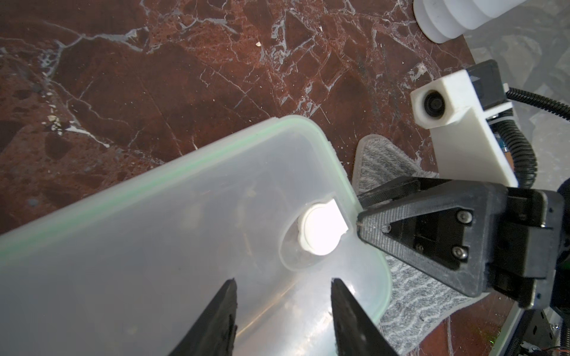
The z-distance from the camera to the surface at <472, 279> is 119 millimetres.
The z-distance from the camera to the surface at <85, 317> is 130 millimetres.
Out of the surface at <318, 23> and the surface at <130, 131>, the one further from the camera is the surface at <318, 23>.
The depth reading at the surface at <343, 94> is 247 millimetres.
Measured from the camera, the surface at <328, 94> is 238 millimetres away.
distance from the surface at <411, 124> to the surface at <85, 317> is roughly 386 millimetres
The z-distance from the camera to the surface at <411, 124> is 288 millimetres.
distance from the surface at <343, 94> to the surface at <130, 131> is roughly 224 millimetres
